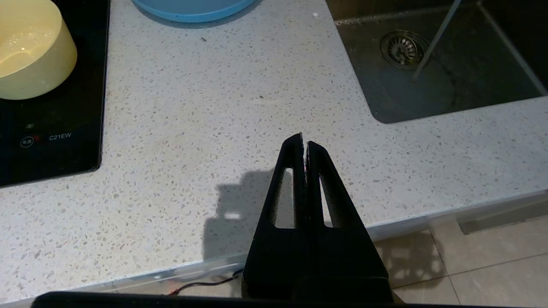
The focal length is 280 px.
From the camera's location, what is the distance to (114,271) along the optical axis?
24.1 cm

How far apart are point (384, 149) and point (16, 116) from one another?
1.288 ft

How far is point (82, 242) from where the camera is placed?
25.0cm

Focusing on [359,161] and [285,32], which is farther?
[285,32]

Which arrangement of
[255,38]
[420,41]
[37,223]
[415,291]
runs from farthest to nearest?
[415,291]
[420,41]
[255,38]
[37,223]

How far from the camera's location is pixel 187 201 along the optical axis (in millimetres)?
267

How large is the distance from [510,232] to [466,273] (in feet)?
0.886

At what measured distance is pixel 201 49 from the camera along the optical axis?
341 millimetres

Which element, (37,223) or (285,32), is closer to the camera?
(37,223)

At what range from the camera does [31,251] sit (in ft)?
0.808

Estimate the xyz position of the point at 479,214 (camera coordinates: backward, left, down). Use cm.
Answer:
(-29.3, -21.6, 5.8)

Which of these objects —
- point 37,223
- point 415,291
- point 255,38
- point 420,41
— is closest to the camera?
point 37,223

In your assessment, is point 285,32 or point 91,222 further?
point 285,32

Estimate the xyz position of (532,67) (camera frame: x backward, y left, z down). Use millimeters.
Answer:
(-611, -565, -203)

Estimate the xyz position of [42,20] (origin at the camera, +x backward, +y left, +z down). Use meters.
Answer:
(-0.316, 0.265, -0.159)

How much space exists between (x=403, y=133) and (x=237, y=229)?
0.655ft

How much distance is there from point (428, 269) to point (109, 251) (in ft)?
3.731

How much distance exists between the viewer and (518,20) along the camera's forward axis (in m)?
0.628

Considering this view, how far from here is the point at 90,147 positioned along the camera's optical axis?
11.22 inches

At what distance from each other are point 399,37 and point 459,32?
0.466ft

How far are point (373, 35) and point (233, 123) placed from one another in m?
0.545

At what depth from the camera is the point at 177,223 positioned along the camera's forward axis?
0.259 meters

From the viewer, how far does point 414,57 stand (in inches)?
25.56
